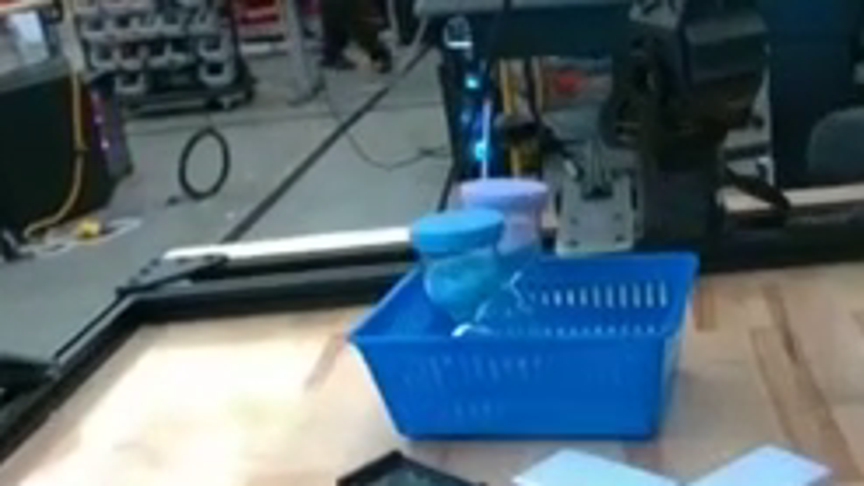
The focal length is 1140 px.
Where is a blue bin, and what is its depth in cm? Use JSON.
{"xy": [564, 375], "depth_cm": 51.4}
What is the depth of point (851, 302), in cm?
65.1
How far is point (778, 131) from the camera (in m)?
1.01
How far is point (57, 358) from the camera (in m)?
0.65
